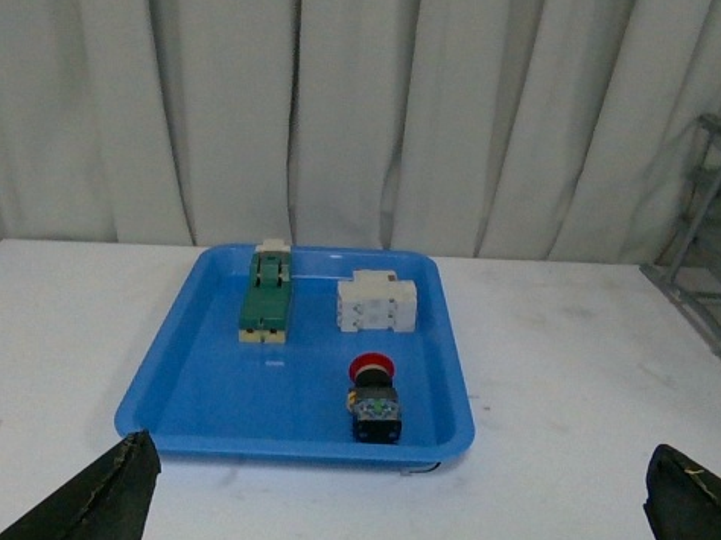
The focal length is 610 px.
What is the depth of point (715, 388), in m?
0.54
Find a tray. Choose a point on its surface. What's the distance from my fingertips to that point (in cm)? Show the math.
Where the fingertips would meet: at (390, 439), depth: about 10.2 cm
Tray: at (210, 394), depth: about 51.3 cm
Forward = object depth - fingertip depth = 51.3 - 10.2 = 41.1 cm
Right of the fingertips: about -11.6 cm
Down from the fingertips: about 4.9 cm
Total distance = sqrt(forward^2 + right^2 + down^2) = sqrt(41.1^2 + (-11.6)^2 + 4.9^2) = 43.0 cm
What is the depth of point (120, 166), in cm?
67.9
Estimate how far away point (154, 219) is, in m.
0.72
